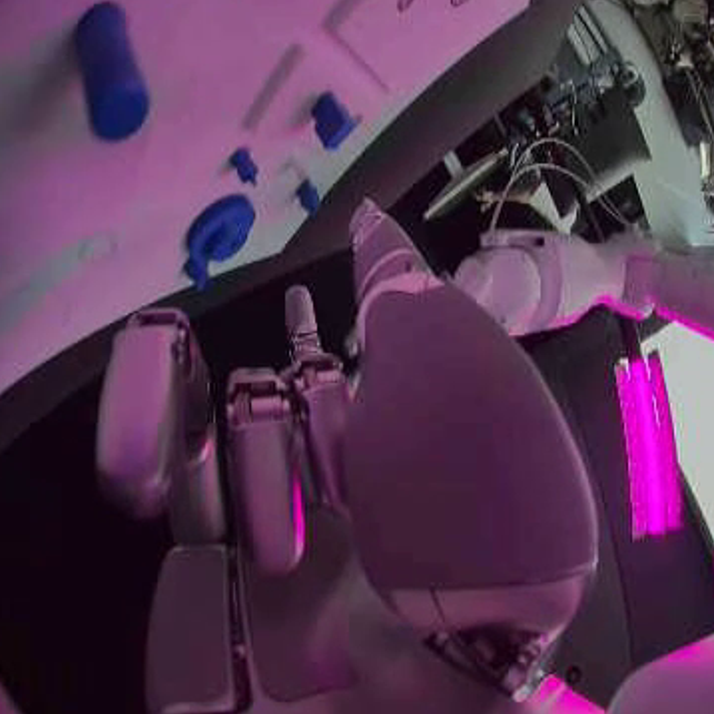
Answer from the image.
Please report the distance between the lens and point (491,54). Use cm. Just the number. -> 20.9
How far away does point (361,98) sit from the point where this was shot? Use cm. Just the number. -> 17.2
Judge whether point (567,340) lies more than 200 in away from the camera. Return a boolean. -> false
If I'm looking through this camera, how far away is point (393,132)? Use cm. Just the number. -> 27.2
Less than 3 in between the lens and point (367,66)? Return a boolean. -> false
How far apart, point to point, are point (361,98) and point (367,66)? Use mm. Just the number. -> 36
